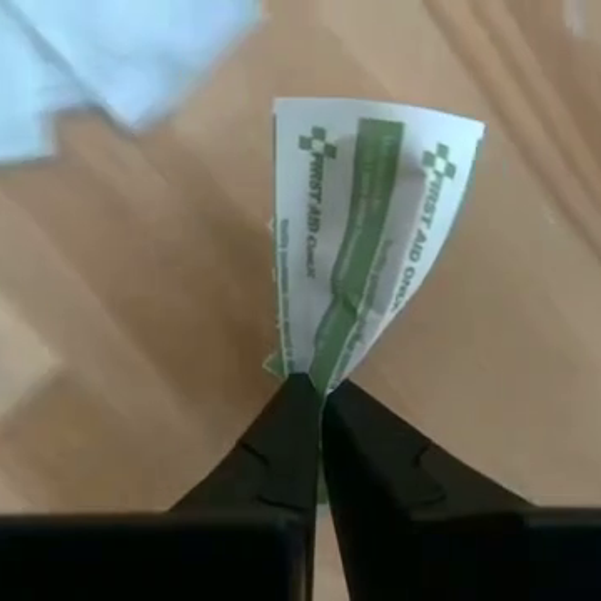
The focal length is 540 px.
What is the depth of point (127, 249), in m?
0.13
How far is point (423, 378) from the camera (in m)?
0.13
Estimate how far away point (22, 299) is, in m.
0.13
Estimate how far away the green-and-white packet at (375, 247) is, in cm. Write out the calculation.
Actual span ~ 4.5 cm
Edge pixels: (374, 340), (379, 102)
Span in pixels = sqrt((379 - 374)**2 + (340 - 102)**2) = 238 px
Distance = focal length * actual span / span in pixels = 540 * 4.5 / 238 = 10.2 cm
